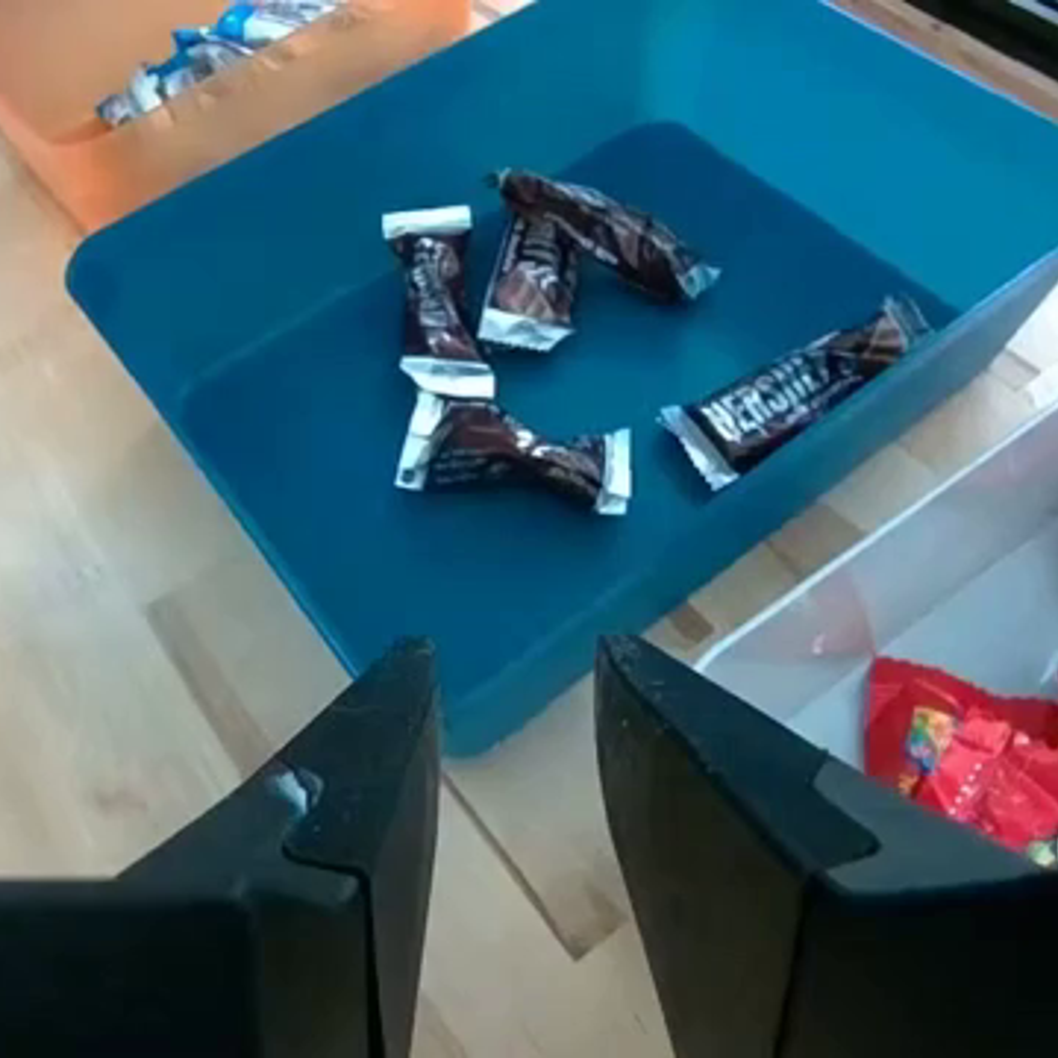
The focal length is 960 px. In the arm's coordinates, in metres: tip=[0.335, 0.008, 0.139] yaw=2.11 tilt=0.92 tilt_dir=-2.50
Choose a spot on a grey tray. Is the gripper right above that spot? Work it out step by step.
Grey tray: pixel (836, 630)
Going straight down, the gripper lands at: (575, 919)
Error right in the image: about 0.065 m
Error up in the image: about 0.054 m
Image right, in the arm's axes = (cos(yaw), sin(yaw)) = (cos(2.11), sin(2.11)) = (-0.513, 0.858)
Image up, in the arm's axes = (-sin(yaw), cos(yaw)) = (-0.858, -0.513)
Move = error right * image right + error up * image up = 0.065 * (-0.513, 0.858) + 0.054 * (-0.858, -0.513) = (-0.080, 0.028) m
Goal = tip + move = (0.335, 0.008) + (-0.080, 0.028) = (0.255, 0.036) m
Distance to move = sqrt((-0.080)^2 + 0.028^2) = 0.085 m
Lined up (within 0.02 m)? 0.085 >= 0.02, so no
